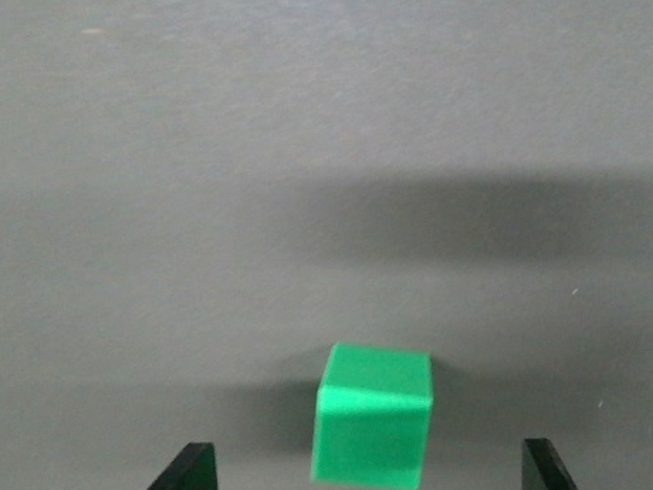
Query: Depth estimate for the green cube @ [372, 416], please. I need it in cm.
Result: About 16.7 centimetres.
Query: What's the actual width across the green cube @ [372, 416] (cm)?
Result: About 3.5 centimetres.
